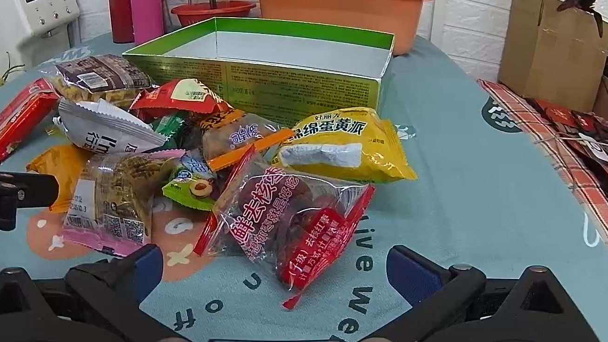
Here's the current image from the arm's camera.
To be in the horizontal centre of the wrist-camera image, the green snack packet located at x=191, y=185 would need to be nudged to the right.
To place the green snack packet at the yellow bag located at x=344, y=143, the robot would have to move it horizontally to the right in the image.
